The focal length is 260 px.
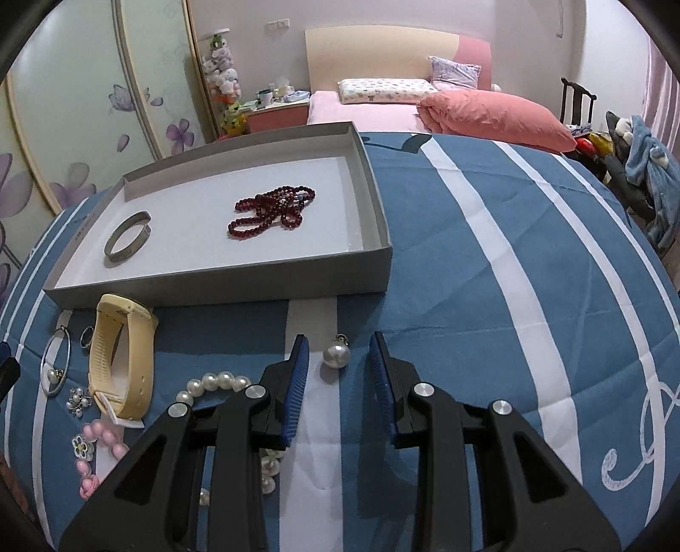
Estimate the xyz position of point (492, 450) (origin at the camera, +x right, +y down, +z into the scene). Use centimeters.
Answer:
(4.3, 5.0, 5.3)

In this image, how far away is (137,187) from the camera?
269mm

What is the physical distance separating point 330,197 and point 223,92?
201.6cm

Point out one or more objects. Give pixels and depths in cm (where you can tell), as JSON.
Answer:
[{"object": "pearl bracelet", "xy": [213, 382]}, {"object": "loose pearl earring", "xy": [337, 355], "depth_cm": 12.1}, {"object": "yellow watch strap", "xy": [121, 361], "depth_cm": 12.6}, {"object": "silver cuff", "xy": [128, 239]}, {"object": "small pearl brooch", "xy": [79, 401]}, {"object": "shallow grey box", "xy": [238, 288], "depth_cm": 13.6}]

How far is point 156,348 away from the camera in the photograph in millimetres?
133

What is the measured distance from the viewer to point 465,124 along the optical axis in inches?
31.88

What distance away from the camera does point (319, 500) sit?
82mm

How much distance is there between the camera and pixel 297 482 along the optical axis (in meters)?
0.088

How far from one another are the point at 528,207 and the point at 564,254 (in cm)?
6.3

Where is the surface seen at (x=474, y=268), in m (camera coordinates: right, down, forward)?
(0.088, -0.004, 0.157)

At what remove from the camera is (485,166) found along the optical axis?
25.0 cm

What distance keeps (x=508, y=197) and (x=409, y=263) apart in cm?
14.6

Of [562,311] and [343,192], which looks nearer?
[562,311]

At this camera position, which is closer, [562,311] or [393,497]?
[393,497]

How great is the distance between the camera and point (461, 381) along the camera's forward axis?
0.369ft

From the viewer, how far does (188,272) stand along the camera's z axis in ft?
0.401

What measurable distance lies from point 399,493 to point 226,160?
1.106 feet

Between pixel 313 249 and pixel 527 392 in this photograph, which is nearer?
pixel 527 392
